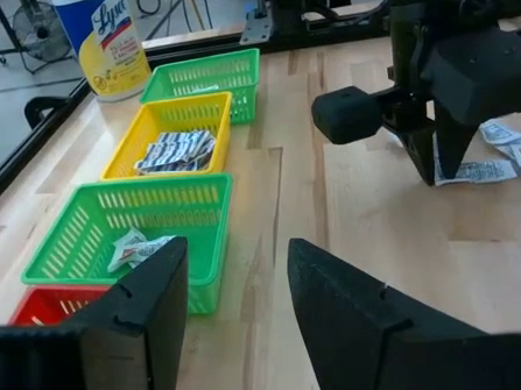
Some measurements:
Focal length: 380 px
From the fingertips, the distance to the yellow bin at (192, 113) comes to 14.7 inches.
